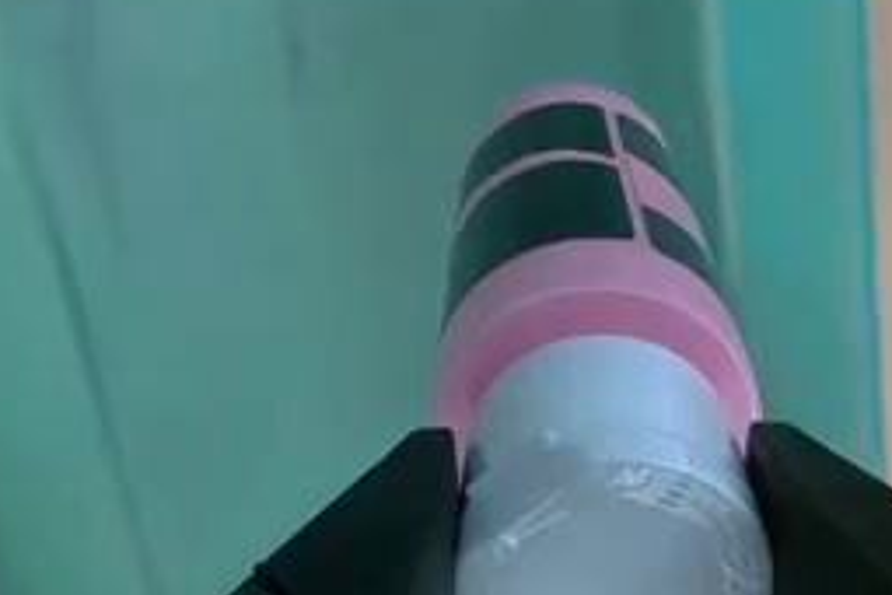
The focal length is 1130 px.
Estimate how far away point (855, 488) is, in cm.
8.9
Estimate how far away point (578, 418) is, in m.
0.093
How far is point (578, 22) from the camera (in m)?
0.219
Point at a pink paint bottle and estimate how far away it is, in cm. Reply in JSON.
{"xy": [596, 386], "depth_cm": 9.7}
